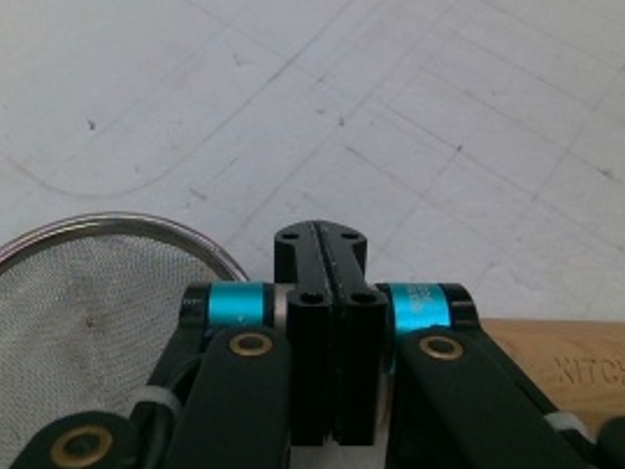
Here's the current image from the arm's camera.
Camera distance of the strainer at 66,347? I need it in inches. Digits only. 4.3
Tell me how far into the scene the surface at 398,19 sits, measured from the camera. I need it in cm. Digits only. 16.8
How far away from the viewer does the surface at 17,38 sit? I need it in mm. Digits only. 149
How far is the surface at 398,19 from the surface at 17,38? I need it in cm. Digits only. 12.1
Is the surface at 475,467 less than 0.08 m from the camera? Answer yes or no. Yes
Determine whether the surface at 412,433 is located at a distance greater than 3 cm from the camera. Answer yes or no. Yes
